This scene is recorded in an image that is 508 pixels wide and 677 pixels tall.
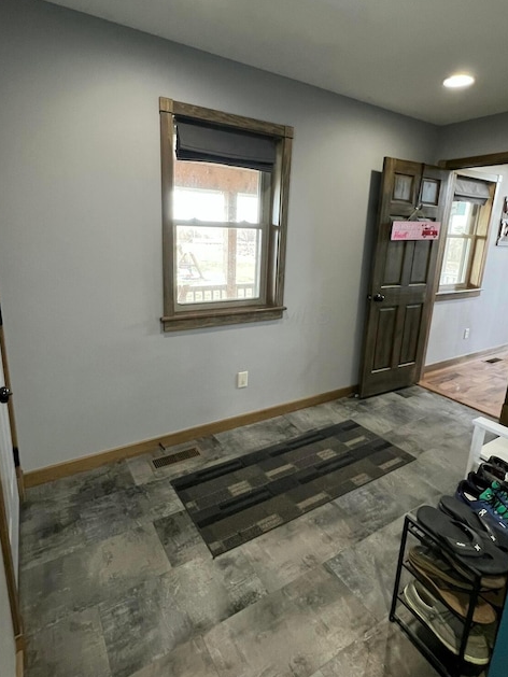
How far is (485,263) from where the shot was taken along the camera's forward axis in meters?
4.25

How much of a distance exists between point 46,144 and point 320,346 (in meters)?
2.32

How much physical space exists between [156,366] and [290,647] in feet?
5.13

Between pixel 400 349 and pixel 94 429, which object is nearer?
pixel 94 429

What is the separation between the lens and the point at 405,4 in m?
1.48

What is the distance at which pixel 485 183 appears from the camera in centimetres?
391

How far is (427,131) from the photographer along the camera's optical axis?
3.11 metres

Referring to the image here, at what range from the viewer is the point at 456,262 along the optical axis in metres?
4.28

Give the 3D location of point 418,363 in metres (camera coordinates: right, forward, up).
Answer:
(1.69, 3.67, -0.24)

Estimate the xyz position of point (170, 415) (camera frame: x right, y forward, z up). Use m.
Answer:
(-0.57, 2.52, -0.52)

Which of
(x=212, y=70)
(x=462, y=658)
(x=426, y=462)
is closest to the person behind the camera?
(x=462, y=658)

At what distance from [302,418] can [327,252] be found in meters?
1.37

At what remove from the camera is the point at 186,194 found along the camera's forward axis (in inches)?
89.5

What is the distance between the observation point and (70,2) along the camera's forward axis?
5.26 feet

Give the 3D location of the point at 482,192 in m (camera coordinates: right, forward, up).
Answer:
(2.61, 3.92, 1.68)

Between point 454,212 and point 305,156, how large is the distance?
2518 mm

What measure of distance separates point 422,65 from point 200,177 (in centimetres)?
149

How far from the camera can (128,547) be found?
5.85 feet

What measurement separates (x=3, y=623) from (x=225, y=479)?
124 centimetres

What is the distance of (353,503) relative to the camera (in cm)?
208

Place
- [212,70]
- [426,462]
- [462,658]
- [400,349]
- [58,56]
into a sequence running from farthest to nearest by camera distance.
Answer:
[400,349]
[426,462]
[212,70]
[58,56]
[462,658]

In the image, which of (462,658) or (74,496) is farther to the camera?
(74,496)

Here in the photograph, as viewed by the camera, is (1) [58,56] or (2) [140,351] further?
(2) [140,351]
